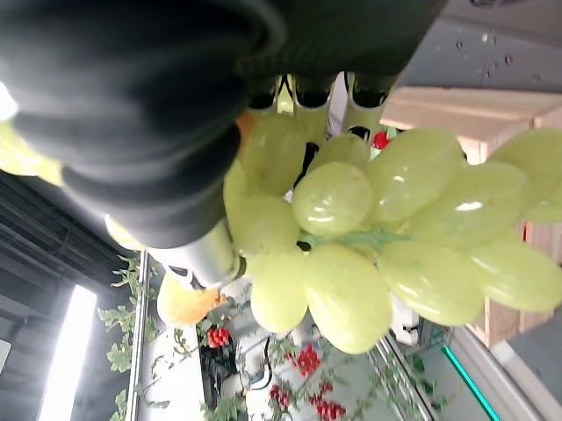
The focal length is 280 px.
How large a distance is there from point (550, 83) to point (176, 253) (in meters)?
0.512

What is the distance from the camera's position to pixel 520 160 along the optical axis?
91mm

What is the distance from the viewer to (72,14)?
1.43 inches

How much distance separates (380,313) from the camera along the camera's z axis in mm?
95

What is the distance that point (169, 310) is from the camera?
0.347 feet

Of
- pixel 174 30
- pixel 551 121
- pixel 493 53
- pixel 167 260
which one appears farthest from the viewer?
pixel 493 53

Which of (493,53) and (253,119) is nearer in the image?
(253,119)

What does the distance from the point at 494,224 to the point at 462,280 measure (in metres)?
0.020

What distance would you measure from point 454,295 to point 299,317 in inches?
2.16

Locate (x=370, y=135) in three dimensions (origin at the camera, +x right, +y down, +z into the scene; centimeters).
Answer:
(5.2, -4.5, 14.1)

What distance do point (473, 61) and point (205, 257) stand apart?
0.589m

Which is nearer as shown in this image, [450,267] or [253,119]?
[450,267]

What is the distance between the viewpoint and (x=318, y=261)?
3.99 inches

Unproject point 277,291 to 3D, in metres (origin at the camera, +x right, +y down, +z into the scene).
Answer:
(0.004, 0.026, 0.107)

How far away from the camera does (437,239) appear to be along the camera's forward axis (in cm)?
9.6

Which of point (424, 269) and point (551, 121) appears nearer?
point (424, 269)

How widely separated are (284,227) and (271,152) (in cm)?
3.5

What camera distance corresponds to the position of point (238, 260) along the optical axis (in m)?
0.100

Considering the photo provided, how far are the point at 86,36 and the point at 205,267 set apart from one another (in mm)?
59

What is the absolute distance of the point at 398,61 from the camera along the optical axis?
0.079 m

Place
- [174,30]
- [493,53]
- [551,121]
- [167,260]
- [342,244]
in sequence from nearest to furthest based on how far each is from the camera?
1. [174,30]
2. [167,260]
3. [342,244]
4. [551,121]
5. [493,53]

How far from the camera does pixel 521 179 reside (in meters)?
0.082

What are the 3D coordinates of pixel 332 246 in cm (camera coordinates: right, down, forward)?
(2.4, 0.8, 10.3)
